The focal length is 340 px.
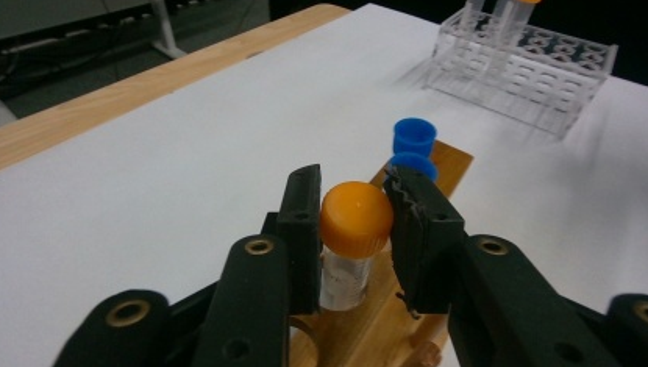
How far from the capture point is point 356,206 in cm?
8.6

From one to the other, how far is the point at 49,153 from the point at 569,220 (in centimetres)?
42.9

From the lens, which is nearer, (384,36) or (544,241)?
(544,241)

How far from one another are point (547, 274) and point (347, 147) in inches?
7.15

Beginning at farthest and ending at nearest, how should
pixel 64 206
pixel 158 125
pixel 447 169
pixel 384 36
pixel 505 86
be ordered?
pixel 384 36 > pixel 505 86 > pixel 158 125 > pixel 64 206 > pixel 447 169

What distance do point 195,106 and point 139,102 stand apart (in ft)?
0.275

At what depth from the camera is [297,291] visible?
79 mm

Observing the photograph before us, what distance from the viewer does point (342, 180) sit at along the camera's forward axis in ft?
0.925

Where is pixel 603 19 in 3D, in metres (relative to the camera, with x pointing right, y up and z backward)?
(0.595, 0.349, -0.719)

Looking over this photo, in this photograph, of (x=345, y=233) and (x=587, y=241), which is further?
(x=587, y=241)

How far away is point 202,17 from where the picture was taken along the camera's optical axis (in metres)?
2.064

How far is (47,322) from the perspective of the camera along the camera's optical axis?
189mm

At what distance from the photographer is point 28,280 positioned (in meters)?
0.205

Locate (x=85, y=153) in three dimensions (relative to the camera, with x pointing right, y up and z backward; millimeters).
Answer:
(-203, 25, -286)

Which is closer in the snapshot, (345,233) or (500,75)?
(345,233)

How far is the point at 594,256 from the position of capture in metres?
0.242

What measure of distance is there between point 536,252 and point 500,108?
18.6 cm

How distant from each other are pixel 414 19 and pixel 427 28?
0.040m

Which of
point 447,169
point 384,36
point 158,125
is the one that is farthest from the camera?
point 384,36

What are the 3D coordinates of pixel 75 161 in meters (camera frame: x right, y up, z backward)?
(-0.206, 0.018, -0.278)

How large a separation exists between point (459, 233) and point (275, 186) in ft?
0.699

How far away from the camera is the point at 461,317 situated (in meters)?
0.066

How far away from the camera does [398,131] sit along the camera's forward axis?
5.19 inches
